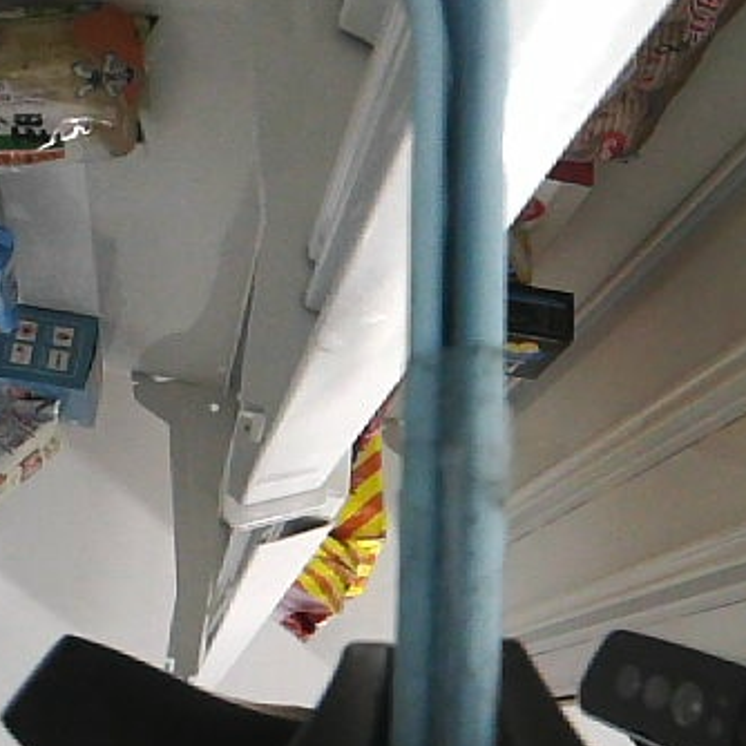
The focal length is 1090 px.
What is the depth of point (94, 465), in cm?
140.6
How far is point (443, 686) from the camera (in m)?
0.093
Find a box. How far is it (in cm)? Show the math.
Location: (48, 360)
Edge pixels: (17, 397), (30, 307)
Span in the image = sqrt((30 - 17)**2 + (397 - 307)**2) = 91 px
Actual span ~ 9.6 cm
Distance = focal length * actual span / span in the image = 1090 * 9.6 / 91 = 115.0 cm
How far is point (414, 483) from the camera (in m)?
0.093
